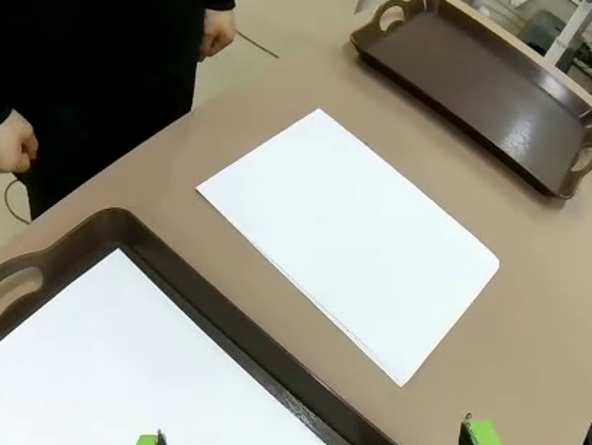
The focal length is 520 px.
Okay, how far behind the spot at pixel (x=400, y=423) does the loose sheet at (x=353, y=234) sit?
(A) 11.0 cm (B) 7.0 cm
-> A
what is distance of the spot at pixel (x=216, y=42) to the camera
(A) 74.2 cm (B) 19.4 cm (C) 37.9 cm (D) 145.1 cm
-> A
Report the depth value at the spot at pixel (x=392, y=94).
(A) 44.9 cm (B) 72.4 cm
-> B
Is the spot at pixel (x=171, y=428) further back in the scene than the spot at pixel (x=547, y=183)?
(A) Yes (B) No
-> B
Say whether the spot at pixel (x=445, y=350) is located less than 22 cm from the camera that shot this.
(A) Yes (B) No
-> B
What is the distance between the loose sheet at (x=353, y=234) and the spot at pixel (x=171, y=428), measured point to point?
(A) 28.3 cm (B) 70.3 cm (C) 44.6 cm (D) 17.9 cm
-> A
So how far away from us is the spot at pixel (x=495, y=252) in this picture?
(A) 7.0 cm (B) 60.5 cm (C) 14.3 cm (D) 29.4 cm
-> B
